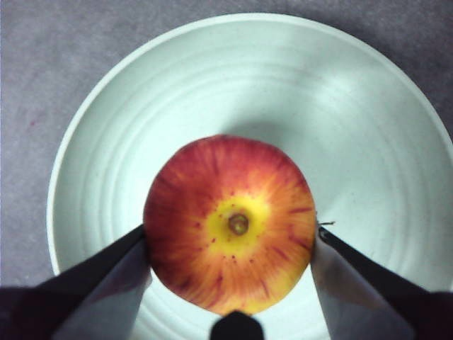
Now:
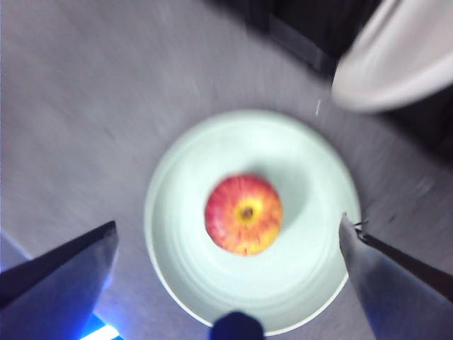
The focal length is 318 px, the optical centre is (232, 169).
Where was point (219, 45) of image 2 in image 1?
out of view
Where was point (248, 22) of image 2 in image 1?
out of view
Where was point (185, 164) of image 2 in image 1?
[108, 117]
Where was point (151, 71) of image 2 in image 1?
out of view
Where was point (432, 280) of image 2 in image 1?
on the gripper
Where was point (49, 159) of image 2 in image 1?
out of view
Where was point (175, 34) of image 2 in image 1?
out of view
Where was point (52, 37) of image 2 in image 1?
out of view
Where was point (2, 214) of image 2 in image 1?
out of view
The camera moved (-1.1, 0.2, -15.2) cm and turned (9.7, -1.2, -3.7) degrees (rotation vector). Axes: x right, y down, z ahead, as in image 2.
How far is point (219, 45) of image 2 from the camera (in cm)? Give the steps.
In image 1: out of view, so can't triangulate
Estimated depth ≈ 33.9 cm
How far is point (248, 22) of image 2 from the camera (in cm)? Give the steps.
In image 1: out of view, so can't triangulate
Estimated depth ≈ 32.9 cm
